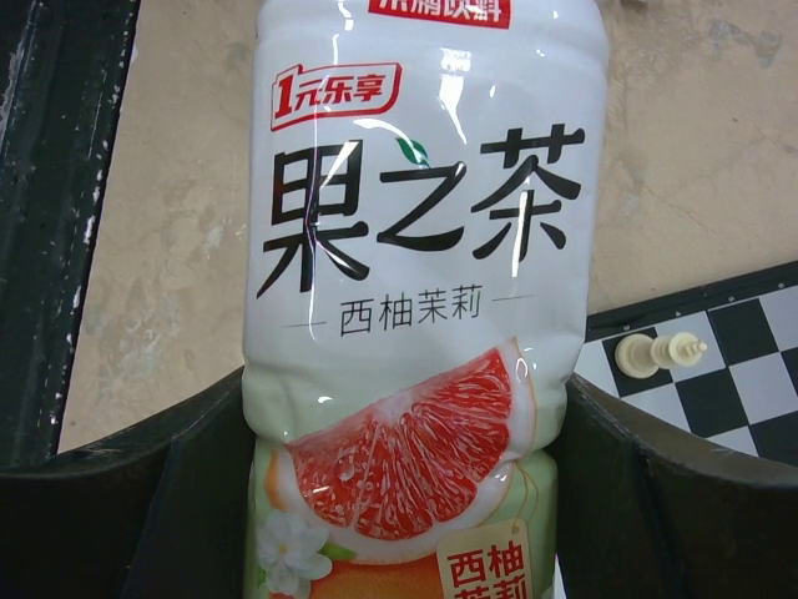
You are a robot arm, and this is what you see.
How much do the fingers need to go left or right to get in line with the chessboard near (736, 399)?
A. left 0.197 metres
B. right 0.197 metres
B
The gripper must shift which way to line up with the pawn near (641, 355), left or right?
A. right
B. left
A
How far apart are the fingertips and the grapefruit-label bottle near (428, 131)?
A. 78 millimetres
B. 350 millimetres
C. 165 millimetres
A
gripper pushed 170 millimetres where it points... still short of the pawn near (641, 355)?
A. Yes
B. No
B
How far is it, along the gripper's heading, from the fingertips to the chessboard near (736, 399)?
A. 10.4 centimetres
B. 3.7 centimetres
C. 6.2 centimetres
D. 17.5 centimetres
C
